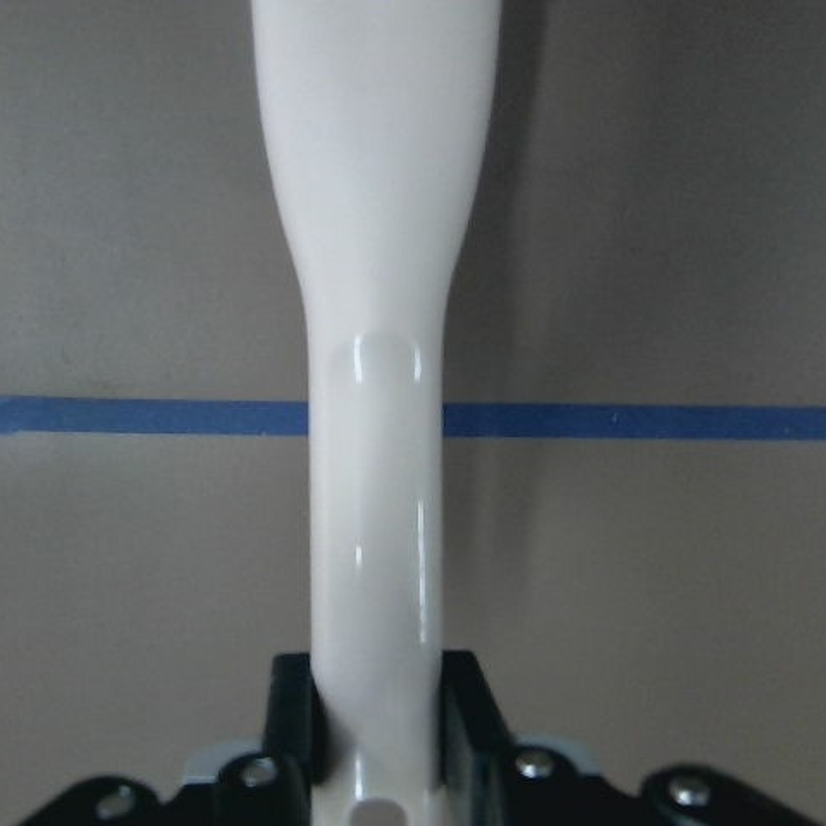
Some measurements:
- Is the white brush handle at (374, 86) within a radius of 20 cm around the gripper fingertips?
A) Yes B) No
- A)
